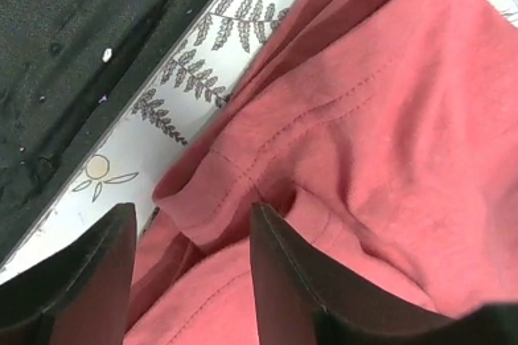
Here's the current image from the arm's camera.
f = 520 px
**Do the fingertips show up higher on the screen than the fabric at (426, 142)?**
no

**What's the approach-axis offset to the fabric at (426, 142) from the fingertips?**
2.9 centimeters

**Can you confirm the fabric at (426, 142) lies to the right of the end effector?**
yes

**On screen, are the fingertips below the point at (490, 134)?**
yes

